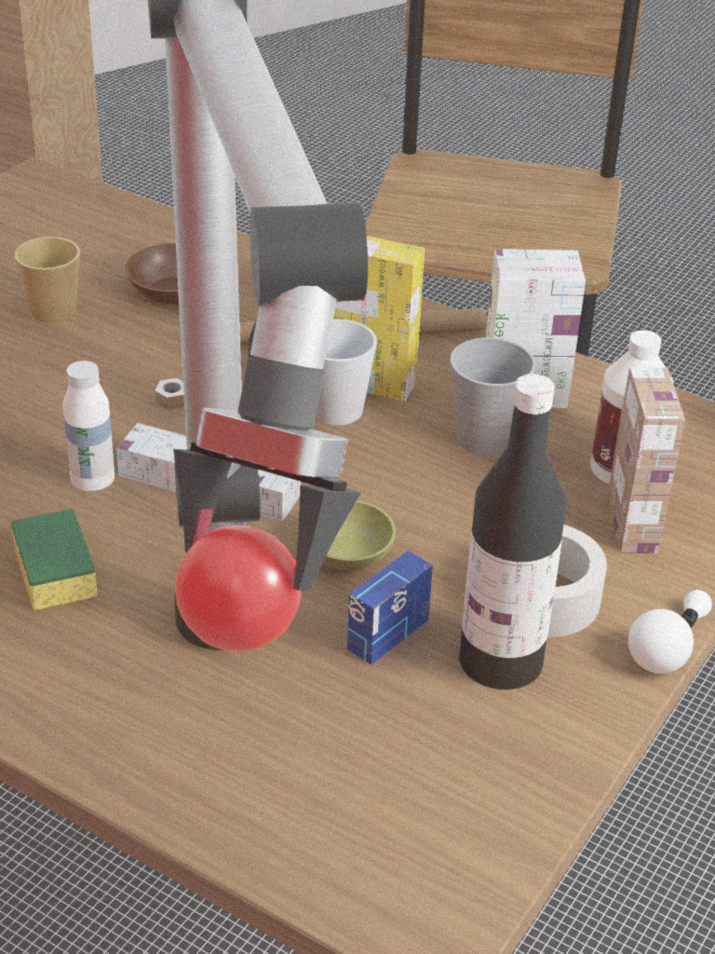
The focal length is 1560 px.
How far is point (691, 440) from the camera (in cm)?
167.7
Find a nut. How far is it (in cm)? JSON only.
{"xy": [170, 394], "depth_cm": 168.4}
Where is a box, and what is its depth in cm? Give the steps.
Position in the image: (539, 309)
Edge pixels: (488, 321), (577, 330)
Apparent span = sqrt((577 - 488)^2 + (330 - 321)^2) = 89 px
True span ≈ 9.5 cm
Depth = focal length * true span / apparent span = 1560 * 9.5 / 89 = 166.5 cm
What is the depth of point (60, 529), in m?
1.474
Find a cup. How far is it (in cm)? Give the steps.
Position in the image: (486, 401)
Edge pixels: (462, 446), (501, 339)
Apparent span = sqrt((501 - 462)^2 + (446 - 339)^2) = 114 px
True span ≈ 12.0 cm
Depth = focal length * true span / apparent span = 1560 * 12.0 / 114 = 164.2 cm
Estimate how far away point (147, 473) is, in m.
1.580
